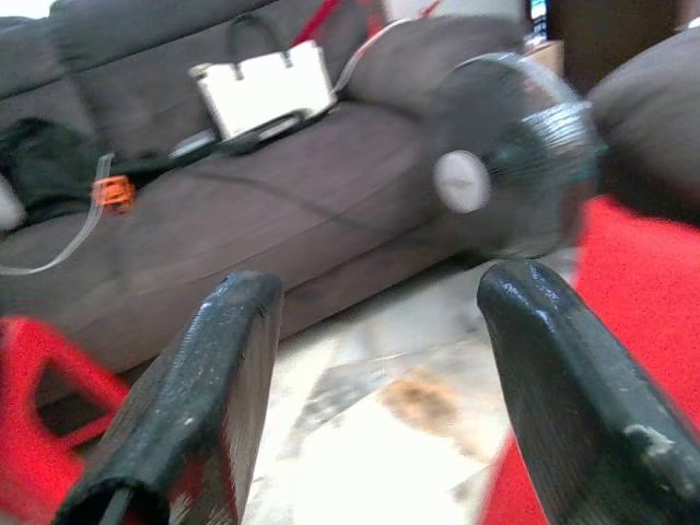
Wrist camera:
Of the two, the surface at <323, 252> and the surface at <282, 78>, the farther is the surface at <282, 78>.
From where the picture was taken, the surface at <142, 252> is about 81 cm away.
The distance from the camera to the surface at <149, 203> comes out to 90 cm.
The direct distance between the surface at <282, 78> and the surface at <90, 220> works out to 52 cm.
